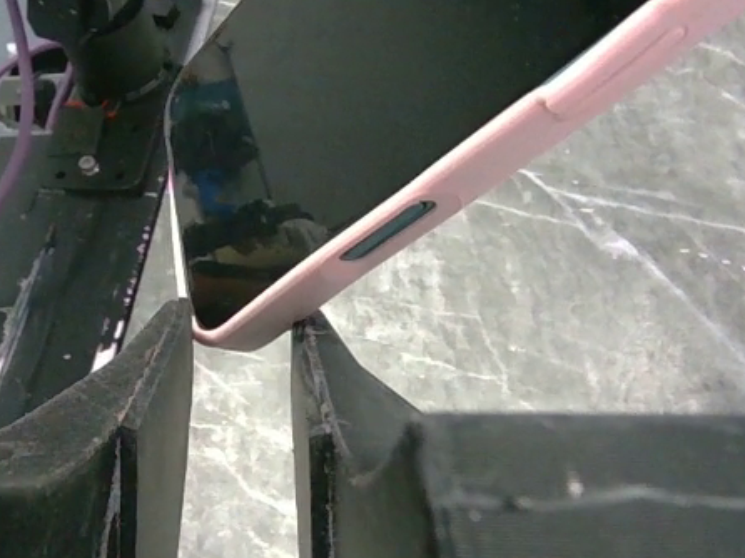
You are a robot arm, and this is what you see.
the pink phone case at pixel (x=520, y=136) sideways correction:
Right: 4 centimetres.
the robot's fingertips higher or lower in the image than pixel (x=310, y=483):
Higher.
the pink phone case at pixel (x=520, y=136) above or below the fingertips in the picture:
Above.
